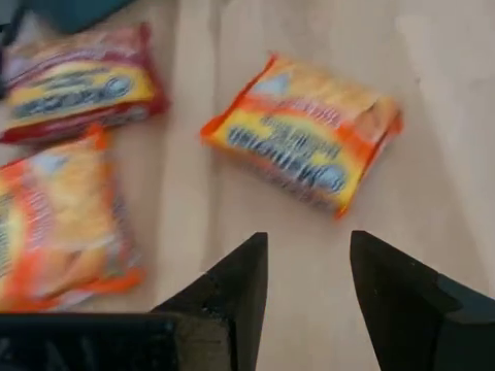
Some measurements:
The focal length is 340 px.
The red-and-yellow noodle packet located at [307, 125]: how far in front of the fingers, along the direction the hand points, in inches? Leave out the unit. 6.2
